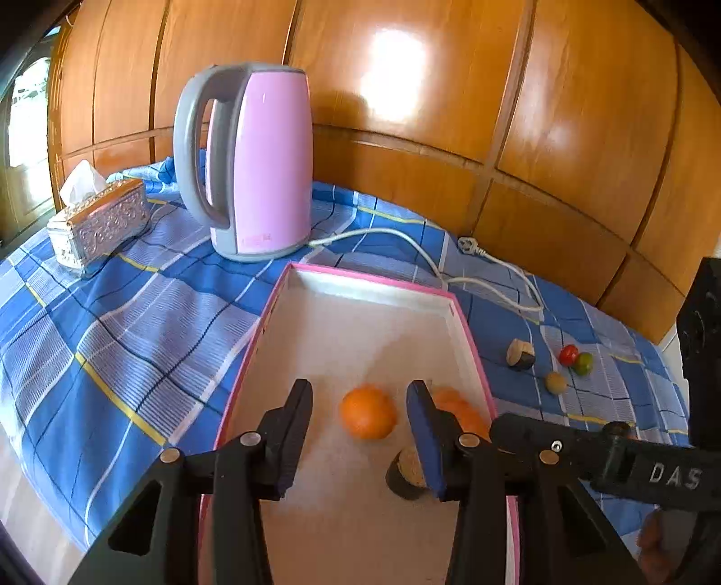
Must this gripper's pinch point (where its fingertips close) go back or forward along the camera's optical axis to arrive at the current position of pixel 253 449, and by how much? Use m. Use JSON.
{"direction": "back", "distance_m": 0.060}

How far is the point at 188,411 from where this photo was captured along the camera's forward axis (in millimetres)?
170

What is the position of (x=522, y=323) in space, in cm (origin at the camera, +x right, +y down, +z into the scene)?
(22.7, 1.4, 33.4)

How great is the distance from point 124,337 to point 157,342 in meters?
0.047

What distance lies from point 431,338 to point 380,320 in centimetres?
5.6

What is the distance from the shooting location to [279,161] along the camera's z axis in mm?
264

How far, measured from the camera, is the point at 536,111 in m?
0.295

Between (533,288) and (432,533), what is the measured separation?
41.9 cm

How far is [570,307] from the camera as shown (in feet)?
1.323

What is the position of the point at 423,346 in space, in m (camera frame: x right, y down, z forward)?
(0.065, 0.033, 0.267)

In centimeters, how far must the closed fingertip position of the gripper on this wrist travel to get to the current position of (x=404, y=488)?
8.5

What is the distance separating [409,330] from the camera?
0.279 meters

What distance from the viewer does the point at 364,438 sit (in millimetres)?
170

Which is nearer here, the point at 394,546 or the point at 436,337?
the point at 394,546

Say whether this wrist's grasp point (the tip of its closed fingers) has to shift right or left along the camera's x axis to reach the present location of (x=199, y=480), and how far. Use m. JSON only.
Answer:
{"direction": "left", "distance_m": 0.046}

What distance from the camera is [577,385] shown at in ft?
0.889

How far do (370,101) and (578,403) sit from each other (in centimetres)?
54.2

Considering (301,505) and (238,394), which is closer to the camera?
(301,505)

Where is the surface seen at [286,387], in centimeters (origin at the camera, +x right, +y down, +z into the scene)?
(-5.5, 5.7, 20.3)

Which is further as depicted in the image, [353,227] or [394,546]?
[353,227]

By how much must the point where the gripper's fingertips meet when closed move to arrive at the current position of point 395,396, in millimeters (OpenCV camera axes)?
(31, 33, 88)

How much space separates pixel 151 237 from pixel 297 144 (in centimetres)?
28.7

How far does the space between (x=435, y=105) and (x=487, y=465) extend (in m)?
0.484

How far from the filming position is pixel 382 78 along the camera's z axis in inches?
13.11

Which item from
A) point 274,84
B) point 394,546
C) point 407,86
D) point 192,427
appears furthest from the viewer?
point 407,86

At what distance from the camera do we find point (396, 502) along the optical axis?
0.151 meters

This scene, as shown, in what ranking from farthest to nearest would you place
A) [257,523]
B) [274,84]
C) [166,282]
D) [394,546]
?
[166,282] > [274,84] > [394,546] > [257,523]
